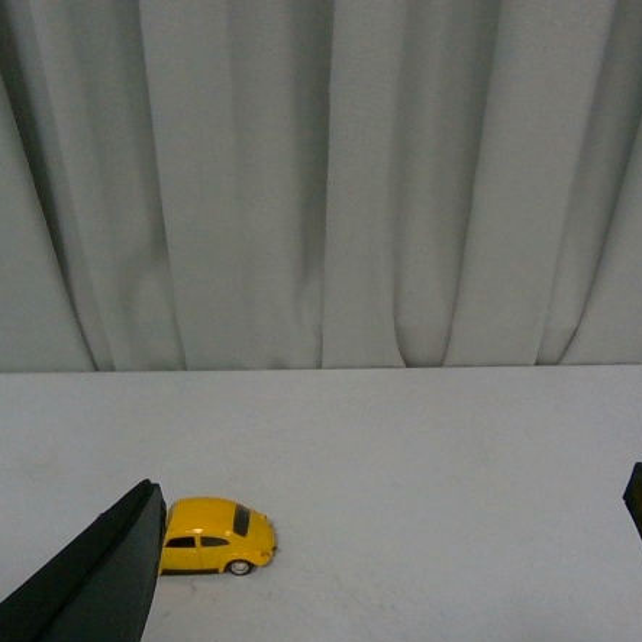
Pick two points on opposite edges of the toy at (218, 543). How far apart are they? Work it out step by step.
Actual size ≈ 4.8 cm
Edge pixels: (218, 497), (218, 571)
Size in the image = 571 - 497 = 74 px
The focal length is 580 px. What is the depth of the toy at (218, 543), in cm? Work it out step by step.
Depth = focal length * actual size / size in the image = 580 * 4.8 / 74 = 37.6 cm
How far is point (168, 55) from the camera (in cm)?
42.8
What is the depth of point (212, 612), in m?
0.379
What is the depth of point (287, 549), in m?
0.423
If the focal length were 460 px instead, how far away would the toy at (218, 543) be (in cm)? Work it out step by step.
Depth = focal length * actual size / size in the image = 460 * 4.8 / 74 = 29.8 cm
